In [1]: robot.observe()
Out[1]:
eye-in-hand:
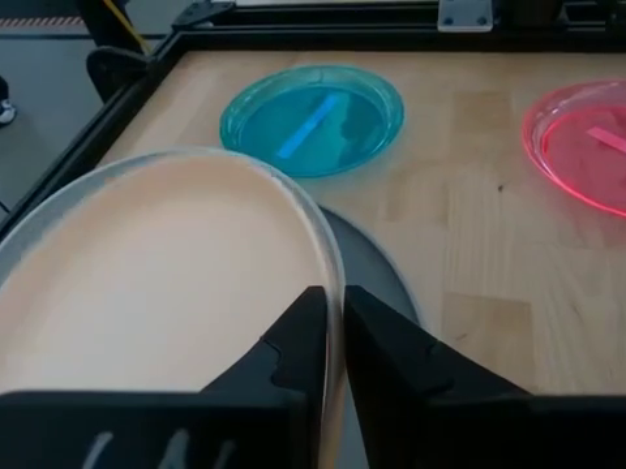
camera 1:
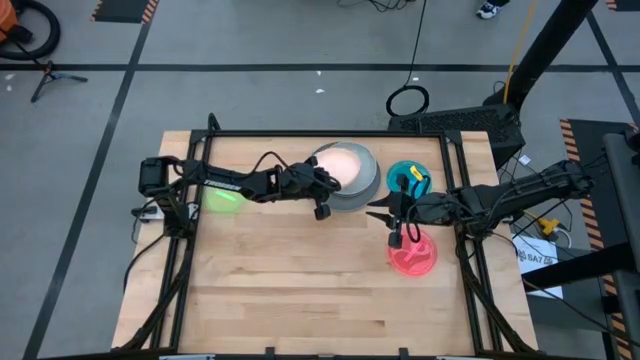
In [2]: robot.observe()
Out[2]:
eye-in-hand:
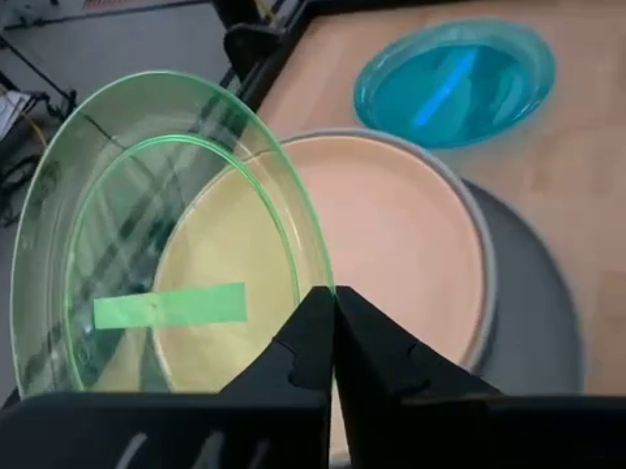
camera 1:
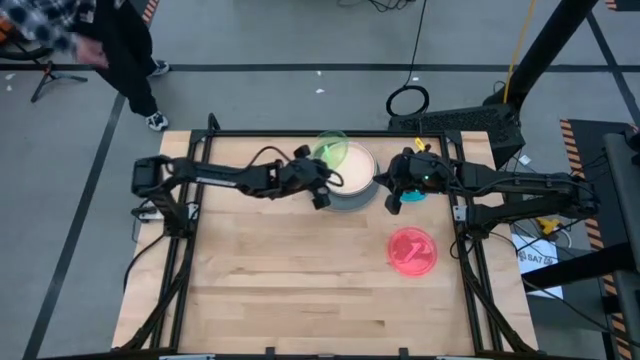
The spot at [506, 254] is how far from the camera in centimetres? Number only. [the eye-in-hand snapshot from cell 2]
25.2
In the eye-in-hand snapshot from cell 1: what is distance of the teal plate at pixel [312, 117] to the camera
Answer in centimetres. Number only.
37.4
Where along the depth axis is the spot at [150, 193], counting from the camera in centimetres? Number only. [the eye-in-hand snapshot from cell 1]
18.2
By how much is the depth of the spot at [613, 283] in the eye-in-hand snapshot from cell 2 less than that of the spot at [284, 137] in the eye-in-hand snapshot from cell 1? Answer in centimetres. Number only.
12.1
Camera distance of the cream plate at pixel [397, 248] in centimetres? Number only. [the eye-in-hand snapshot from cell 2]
23.8
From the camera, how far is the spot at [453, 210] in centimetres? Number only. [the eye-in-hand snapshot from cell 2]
22.5
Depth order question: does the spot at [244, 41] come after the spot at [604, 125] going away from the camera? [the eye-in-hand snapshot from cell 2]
Yes.
